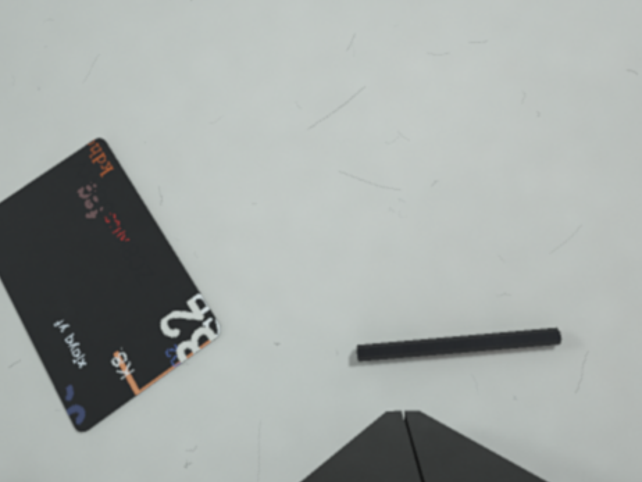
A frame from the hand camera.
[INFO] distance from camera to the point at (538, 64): 7.4 in
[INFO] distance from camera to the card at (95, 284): 7.5 in
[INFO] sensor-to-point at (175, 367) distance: 7.1 in
